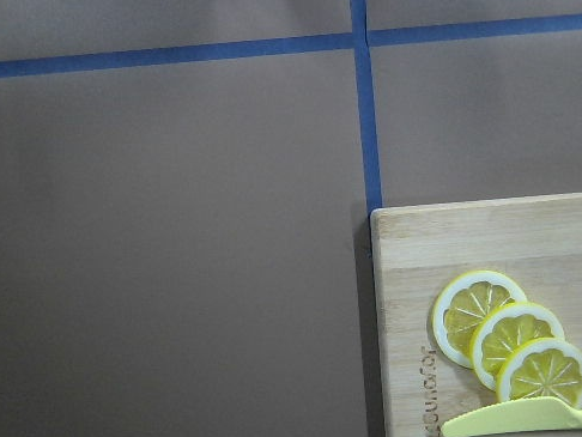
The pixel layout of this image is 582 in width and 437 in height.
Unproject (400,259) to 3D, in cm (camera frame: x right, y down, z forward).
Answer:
(6.8, 2.5, 34.5)

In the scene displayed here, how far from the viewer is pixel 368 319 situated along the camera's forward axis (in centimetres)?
35.7

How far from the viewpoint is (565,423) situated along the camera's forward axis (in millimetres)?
345

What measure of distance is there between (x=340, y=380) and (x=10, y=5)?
1.033ft

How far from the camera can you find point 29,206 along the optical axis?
0.351 metres

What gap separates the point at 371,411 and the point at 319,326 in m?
0.064

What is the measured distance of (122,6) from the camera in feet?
1.133

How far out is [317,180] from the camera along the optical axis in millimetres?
353

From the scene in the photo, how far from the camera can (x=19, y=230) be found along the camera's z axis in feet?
1.155

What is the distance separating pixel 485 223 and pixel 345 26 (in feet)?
0.495

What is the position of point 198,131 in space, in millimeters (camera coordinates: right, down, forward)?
(-59, -55, 350)

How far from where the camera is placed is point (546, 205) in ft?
1.127

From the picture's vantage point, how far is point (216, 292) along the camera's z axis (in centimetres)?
35.6

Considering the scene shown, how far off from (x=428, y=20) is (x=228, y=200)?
171 millimetres

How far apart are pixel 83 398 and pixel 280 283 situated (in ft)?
0.473

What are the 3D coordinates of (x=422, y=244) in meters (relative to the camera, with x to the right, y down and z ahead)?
(0.081, 0.016, 0.344)

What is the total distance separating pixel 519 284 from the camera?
0.344 metres

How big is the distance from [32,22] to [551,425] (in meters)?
0.408
